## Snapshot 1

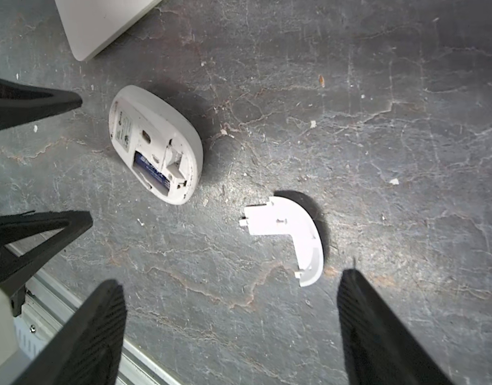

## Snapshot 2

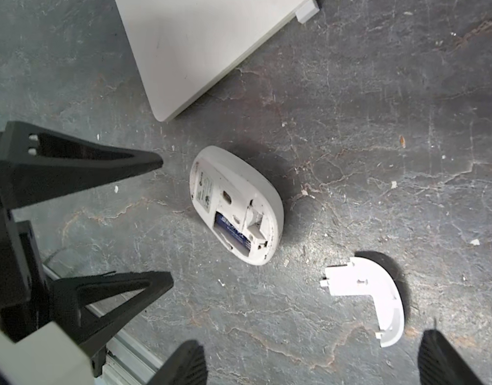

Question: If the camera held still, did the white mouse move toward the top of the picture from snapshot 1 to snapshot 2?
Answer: no

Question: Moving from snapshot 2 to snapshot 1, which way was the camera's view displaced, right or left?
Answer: right

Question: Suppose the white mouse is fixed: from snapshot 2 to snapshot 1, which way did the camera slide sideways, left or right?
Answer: right

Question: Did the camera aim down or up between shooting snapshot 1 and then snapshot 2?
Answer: up

